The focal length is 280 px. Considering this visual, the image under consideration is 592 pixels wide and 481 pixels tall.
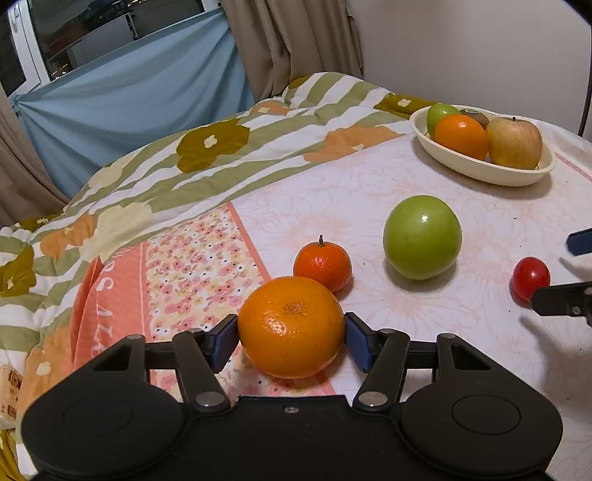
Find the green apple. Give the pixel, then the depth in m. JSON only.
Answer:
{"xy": [423, 236], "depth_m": 0.151}

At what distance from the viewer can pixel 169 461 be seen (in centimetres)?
3.9

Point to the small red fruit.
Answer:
[530, 276]

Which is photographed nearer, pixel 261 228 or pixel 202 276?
pixel 202 276

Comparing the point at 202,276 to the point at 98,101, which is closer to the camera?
the point at 202,276

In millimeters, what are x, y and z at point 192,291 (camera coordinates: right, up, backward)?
(-83, -27, -218)

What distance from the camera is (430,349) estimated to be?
9.4cm

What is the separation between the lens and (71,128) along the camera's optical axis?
920 mm

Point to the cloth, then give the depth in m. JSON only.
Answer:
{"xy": [370, 192], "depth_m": 0.257}

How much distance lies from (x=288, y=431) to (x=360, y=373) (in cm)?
10.8

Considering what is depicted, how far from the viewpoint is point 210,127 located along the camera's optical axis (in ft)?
2.81

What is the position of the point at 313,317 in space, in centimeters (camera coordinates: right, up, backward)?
(1.0, -2.8, -12.7)

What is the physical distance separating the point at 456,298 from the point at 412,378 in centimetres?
6.6

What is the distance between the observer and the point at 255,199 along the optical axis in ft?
0.94

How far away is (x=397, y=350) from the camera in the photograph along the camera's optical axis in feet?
0.29

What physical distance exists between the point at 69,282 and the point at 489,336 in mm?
860

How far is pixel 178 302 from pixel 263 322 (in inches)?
4.59

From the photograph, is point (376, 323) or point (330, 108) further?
point (330, 108)

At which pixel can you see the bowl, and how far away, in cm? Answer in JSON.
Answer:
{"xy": [481, 171], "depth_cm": 21.3}

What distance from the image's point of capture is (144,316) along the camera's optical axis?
20.8 cm

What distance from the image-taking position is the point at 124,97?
38.96 inches
